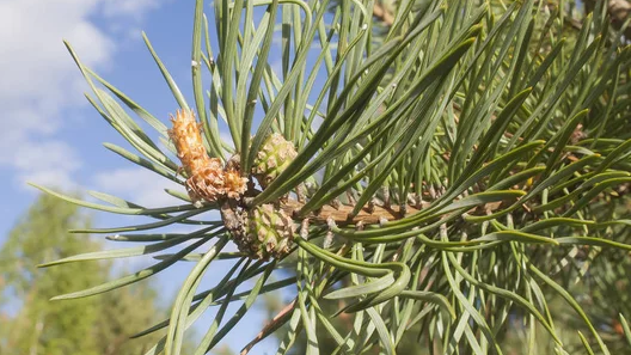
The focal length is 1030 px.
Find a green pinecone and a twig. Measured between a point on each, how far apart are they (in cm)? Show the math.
Green pinecone: at (273, 159), depth ≈ 22.9 cm
Twig: at (255, 342), depth ≈ 24.2 cm
Offset in the image plane ≈ 4.3 cm
Depth offset = 24.2 - 22.9 = 1.3 cm
Total distance = √(offset in the image plane² + depth offset²) = √(4.3² + 1.3²) = 4.5 cm
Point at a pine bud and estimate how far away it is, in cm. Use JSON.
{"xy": [202, 163], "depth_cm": 22.7}
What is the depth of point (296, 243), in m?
0.232
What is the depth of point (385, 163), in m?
0.235
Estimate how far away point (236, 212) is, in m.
0.231
